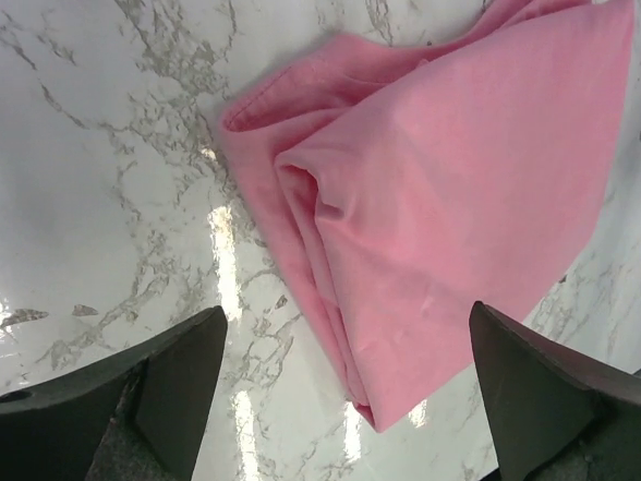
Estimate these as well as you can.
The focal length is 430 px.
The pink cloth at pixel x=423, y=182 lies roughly 93 mm from the fingertips.
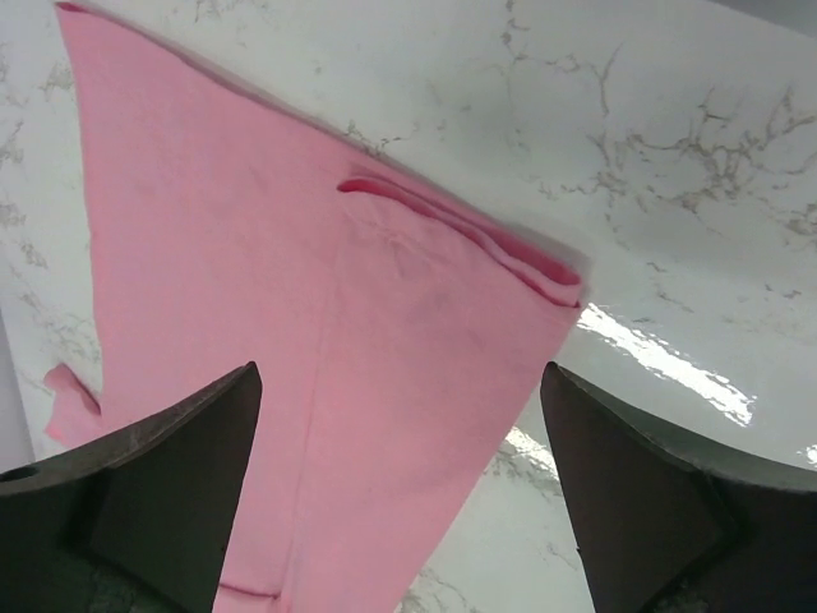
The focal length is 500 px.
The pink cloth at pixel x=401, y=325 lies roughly 106 mm from the fingertips.
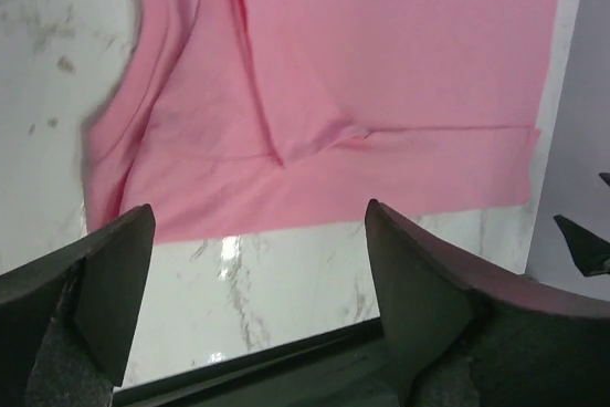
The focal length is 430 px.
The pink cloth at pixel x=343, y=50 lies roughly 265 mm from the fingertips.
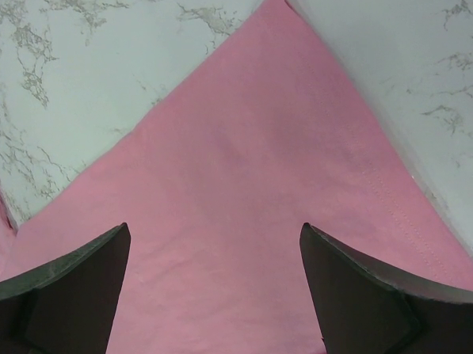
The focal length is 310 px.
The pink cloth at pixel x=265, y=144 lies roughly 110 mm from the fingertips.
